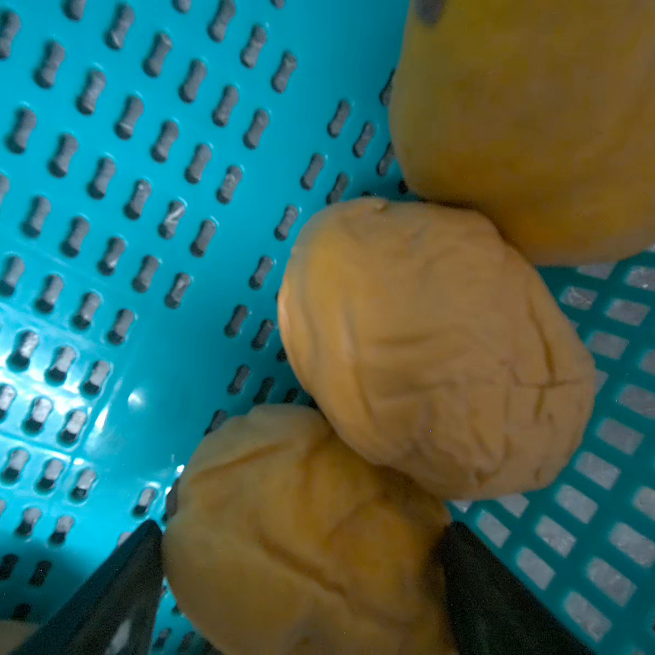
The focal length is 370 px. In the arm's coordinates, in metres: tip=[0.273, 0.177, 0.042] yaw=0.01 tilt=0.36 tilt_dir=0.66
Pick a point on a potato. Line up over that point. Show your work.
Potato: pixel (301, 571)
Going straight down, the gripper lands at: (311, 537)
Offset right in the picture ≈ -0.007 m
Offset up in the picture ≈ 0.007 m (as if seen from straight overhead; perspective puts the point's pixel below the landing spot)
Picture right, in the arm's axes = (cos(yaw), sin(yaw)) = (cos(0.01), sin(0.01)) = (1.000, 0.010)
Picture up, in the arm's axes = (-sin(yaw), cos(yaw)) = (-0.010, 1.000)
Move = offset right × picture right + offset up × picture up = -0.007 × (1.000, 0.010) + 0.007 × (-0.010, 1.000) = (-0.007, 0.007) m
New position = tip + move = (0.273, 0.177) + (-0.007, 0.007) = (0.266, 0.184) m
Distance to move = √((-0.007)² + 0.007²) = 0.010 m
Lined up before moving (within 0.02 m)? 0.010 < 0.02, so yes
